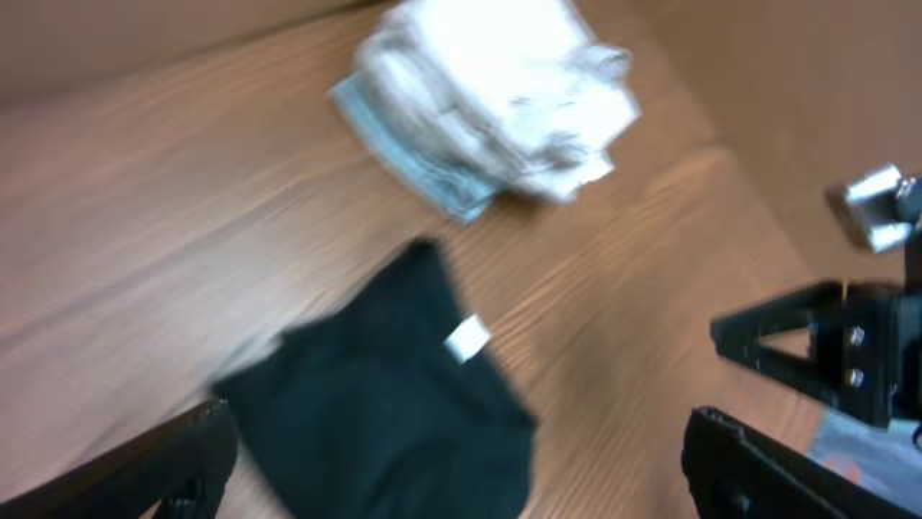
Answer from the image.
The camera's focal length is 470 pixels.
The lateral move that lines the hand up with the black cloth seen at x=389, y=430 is 5.8 cm left.
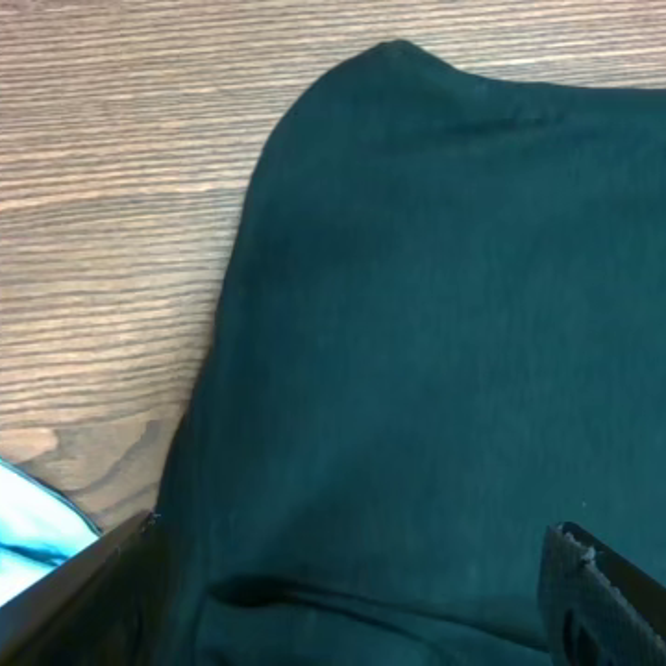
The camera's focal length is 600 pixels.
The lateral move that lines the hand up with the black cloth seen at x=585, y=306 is 9.2 cm right.
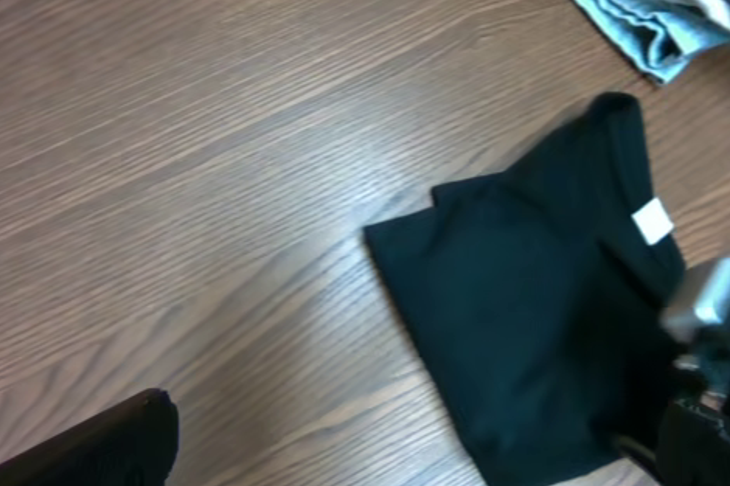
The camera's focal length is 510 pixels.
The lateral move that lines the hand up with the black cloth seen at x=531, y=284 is 7.7 cm right.
